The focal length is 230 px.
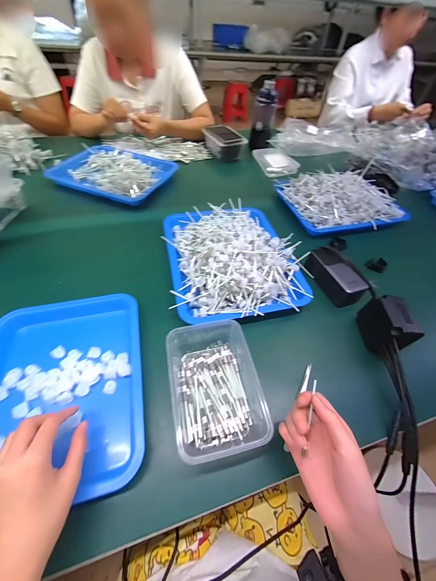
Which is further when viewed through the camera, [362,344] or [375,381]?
[362,344]

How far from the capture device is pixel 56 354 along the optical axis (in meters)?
0.364

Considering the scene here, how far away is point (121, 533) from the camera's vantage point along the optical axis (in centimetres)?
25.0

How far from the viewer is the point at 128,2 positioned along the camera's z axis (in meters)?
0.678

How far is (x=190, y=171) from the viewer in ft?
2.712

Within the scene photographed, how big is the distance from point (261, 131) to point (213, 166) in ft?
0.789

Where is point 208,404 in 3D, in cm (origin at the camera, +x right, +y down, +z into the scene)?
(-1.3, 16.1, 32.4)

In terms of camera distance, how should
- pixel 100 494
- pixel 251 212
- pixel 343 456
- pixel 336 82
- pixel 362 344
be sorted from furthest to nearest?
pixel 336 82 > pixel 251 212 > pixel 362 344 > pixel 100 494 > pixel 343 456

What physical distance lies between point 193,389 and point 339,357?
0.266m

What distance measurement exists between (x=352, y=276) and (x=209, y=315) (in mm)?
299

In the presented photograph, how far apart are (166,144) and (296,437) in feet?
3.342

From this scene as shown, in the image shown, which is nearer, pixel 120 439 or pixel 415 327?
pixel 120 439

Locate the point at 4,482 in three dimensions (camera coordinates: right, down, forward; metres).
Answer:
(-0.192, 0.172, 0.205)

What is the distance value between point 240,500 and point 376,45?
6.225 feet

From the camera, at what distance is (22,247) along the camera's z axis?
0.522m

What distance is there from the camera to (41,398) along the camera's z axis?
326mm

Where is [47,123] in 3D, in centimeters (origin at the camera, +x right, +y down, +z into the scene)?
(-72.0, -70.5, 96.4)

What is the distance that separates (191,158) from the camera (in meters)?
0.859

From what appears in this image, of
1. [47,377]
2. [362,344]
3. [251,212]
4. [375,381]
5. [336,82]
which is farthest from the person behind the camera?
[336,82]

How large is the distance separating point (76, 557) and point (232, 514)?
27.3 centimetres

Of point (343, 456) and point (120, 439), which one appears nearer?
point (343, 456)

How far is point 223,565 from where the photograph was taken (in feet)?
1.094

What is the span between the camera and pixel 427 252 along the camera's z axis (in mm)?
1009
